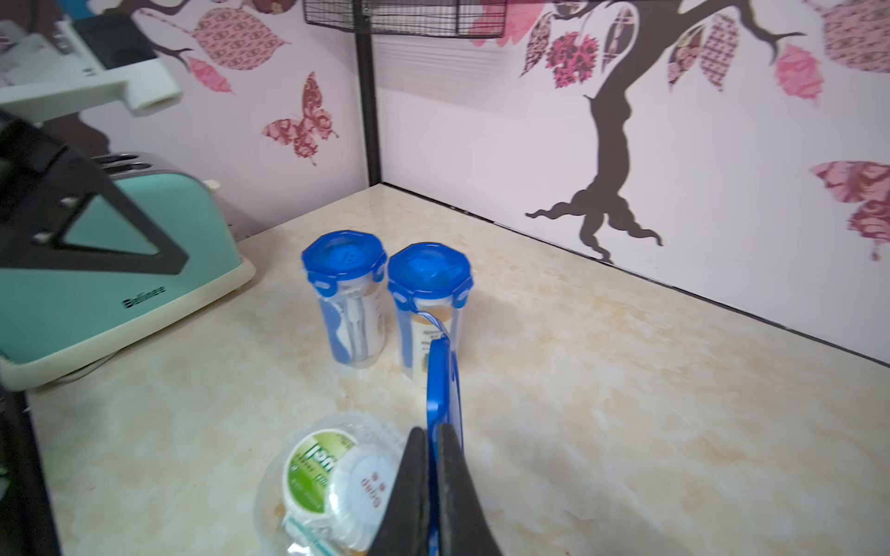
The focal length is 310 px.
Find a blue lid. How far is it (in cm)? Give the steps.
Location: (347, 253)
Opposite edges: (306, 271), (383, 248)
Span in pixels = √((383 - 306)² + (271 - 248)²) = 80 px
Physical span ≈ 8.2 cm
Distance from the camera = focal length × physical span / span in pixels = 310 × 8.2 / 80 = 31.8 cm
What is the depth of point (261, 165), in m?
0.668
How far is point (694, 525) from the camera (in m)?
0.277
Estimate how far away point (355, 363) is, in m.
0.393
